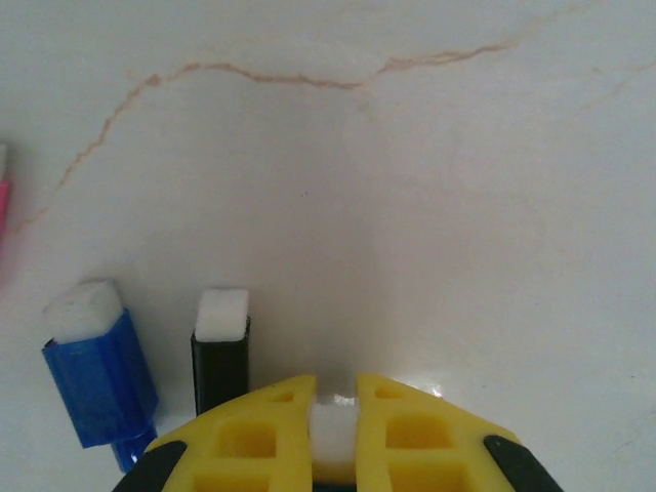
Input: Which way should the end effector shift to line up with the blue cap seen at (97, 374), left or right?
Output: left
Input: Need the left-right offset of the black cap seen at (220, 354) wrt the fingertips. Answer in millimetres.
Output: left by 22
